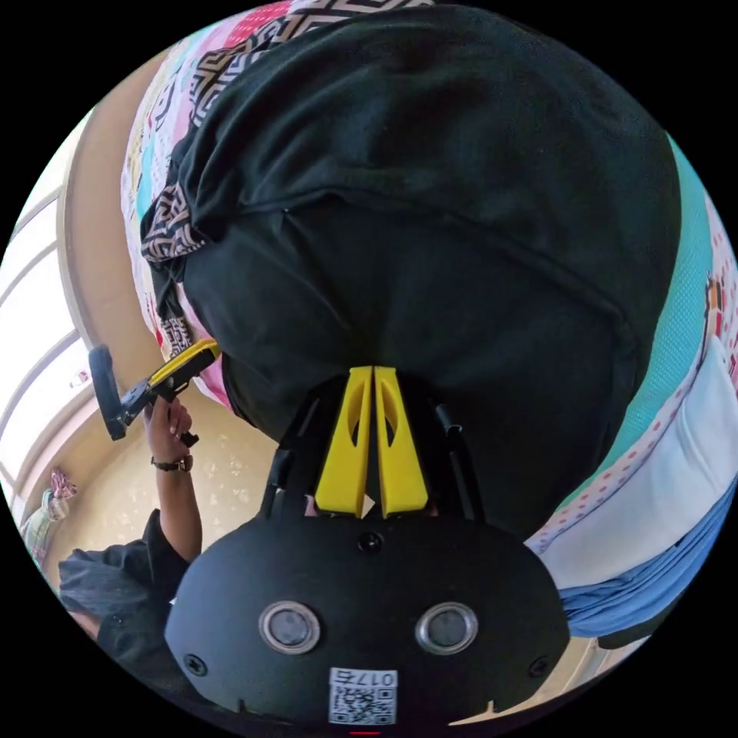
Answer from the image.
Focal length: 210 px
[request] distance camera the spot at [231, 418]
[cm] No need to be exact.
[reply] 114 cm
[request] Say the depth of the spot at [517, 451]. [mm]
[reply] 104 mm
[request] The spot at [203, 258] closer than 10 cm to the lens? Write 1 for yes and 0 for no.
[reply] 0
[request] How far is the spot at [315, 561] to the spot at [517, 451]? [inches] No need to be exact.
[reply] 5 in
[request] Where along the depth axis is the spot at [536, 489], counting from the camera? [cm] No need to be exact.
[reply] 11 cm
